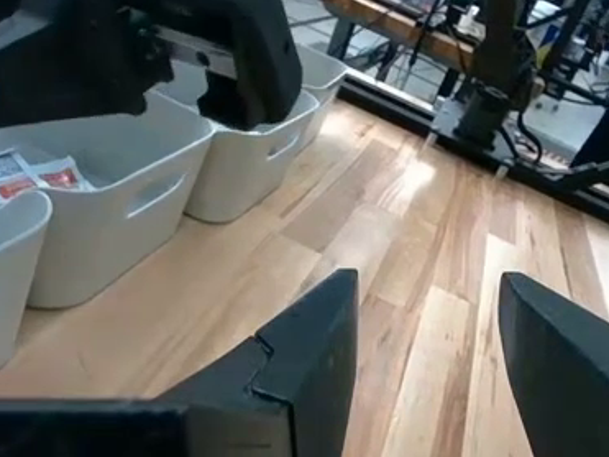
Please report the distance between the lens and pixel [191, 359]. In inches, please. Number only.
11.7
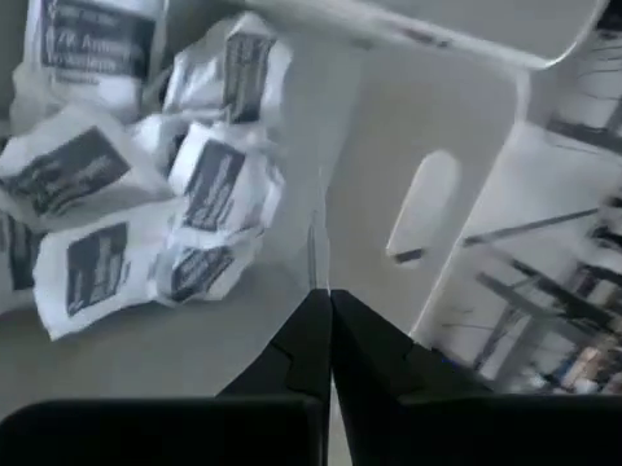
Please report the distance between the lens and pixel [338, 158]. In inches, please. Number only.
9.0
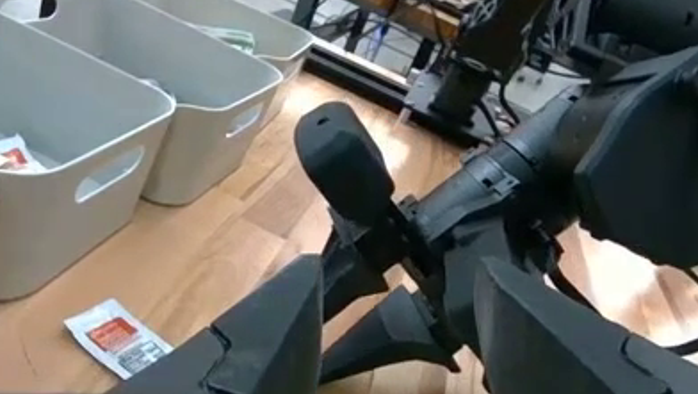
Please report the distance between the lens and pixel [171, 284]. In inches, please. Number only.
13.1
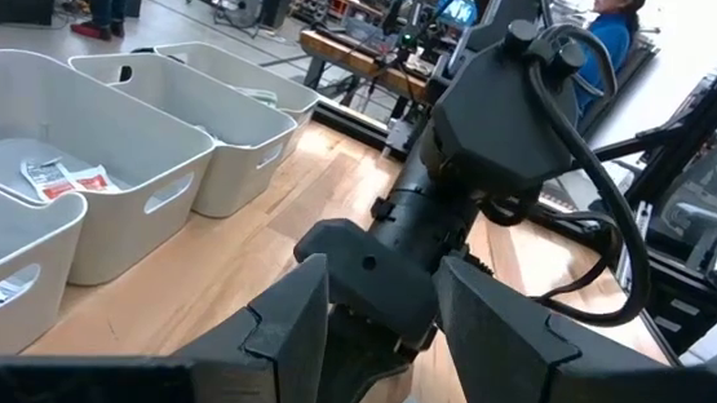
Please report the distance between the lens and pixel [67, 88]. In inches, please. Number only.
14.3
